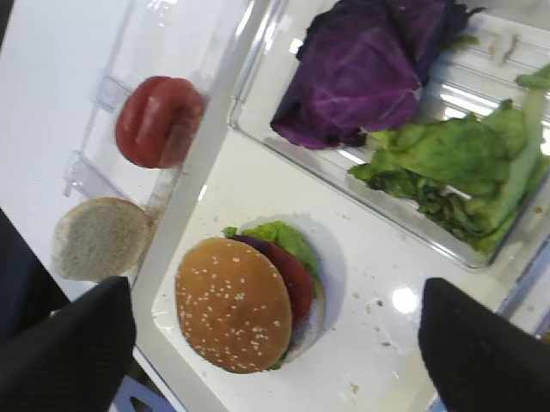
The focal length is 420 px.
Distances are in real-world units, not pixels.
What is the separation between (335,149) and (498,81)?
10.8cm

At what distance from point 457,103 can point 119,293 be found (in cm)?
22.3

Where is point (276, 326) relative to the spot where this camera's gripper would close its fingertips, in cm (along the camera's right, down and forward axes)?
(0.0, 4.8, 13.7)

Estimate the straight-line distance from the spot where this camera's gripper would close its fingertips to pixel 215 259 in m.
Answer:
0.151

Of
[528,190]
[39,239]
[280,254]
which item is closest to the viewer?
[528,190]

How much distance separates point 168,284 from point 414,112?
0.904 feet

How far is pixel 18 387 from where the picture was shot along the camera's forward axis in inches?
2.74

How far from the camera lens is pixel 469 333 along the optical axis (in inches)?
3.62

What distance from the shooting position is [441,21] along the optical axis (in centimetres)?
23.7

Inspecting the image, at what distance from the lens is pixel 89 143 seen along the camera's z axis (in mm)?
486

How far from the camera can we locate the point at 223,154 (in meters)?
0.365

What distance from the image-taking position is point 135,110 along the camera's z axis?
13.77 inches

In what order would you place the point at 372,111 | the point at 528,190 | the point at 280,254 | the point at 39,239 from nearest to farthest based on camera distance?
the point at 528,190, the point at 372,111, the point at 280,254, the point at 39,239

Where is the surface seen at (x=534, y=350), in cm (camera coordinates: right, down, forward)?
(4.9, 3.0, 8.0)

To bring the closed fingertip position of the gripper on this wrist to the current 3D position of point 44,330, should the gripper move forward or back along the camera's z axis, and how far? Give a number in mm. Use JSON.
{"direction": "back", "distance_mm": 32}

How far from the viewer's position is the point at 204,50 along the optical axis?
387 millimetres

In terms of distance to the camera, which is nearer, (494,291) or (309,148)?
(494,291)

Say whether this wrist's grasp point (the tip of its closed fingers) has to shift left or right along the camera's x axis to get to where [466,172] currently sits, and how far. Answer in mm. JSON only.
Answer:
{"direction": "right", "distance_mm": 101}

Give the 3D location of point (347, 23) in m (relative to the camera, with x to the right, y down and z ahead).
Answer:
(0.045, -0.110, 0.273)

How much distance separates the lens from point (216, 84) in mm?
353

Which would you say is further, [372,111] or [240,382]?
[240,382]

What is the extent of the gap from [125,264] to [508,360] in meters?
0.378

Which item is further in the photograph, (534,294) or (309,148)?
(309,148)

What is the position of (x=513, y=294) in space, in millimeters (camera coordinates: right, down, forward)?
(131, 57, 235)

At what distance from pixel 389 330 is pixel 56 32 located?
539mm

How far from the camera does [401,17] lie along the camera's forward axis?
25.0 centimetres
